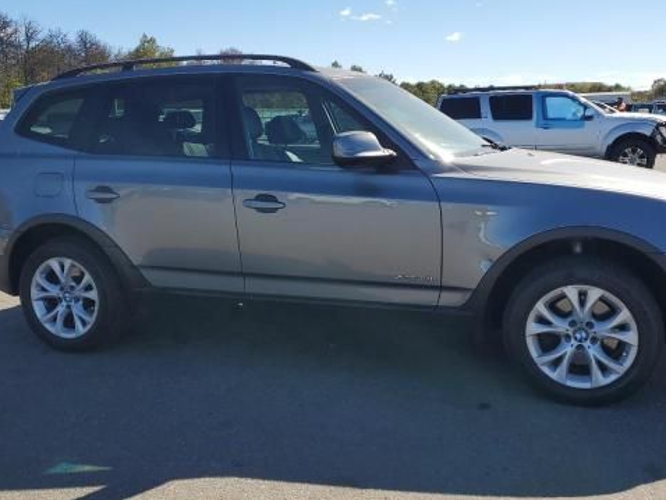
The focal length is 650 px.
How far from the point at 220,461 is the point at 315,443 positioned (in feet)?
1.52

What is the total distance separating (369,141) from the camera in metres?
3.54

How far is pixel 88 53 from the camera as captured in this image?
72667 mm

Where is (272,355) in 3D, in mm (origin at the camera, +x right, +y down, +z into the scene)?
(-401, 703, 4352)

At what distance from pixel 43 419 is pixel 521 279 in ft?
8.94

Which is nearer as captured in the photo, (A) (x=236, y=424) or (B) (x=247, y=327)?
(A) (x=236, y=424)

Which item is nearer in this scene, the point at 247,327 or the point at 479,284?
the point at 479,284

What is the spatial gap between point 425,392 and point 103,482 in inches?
69.0

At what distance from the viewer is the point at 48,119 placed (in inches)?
182

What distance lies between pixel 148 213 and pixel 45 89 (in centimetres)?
136

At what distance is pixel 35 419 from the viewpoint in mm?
3586

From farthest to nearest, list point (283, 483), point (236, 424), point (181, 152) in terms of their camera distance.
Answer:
point (181, 152)
point (236, 424)
point (283, 483)

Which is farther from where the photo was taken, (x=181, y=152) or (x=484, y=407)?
(x=181, y=152)

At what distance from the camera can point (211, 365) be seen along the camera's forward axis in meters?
4.25

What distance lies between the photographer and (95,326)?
14.6 feet

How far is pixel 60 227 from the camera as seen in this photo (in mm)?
4498

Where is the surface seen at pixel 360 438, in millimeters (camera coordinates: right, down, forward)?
(137, 938, 3264)

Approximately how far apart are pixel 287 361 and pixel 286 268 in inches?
27.2

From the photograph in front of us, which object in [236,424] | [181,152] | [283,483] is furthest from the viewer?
[181,152]

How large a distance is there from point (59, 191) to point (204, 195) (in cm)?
111

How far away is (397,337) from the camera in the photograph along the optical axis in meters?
4.59

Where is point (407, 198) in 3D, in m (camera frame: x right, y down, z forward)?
(0.42, -0.29, 3.61)

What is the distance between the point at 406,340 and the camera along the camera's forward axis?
454cm
